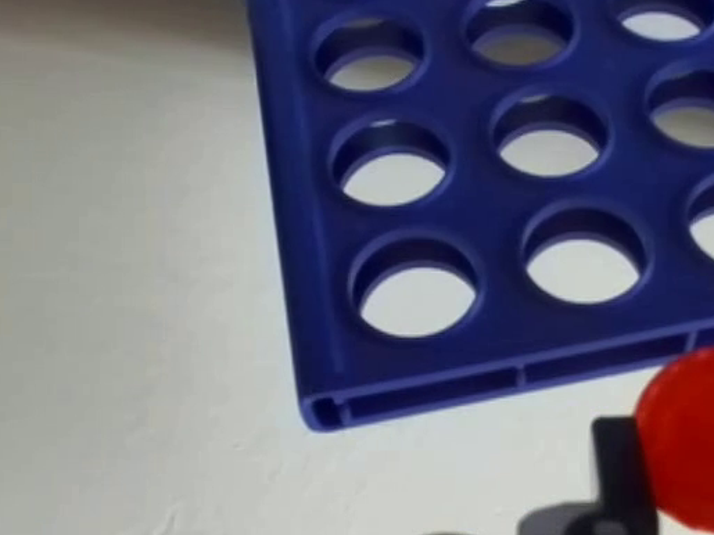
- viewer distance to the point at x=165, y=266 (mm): 393
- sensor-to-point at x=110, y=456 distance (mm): 349
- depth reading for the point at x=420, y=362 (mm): 190
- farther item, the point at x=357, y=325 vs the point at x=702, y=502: point at x=357, y=325
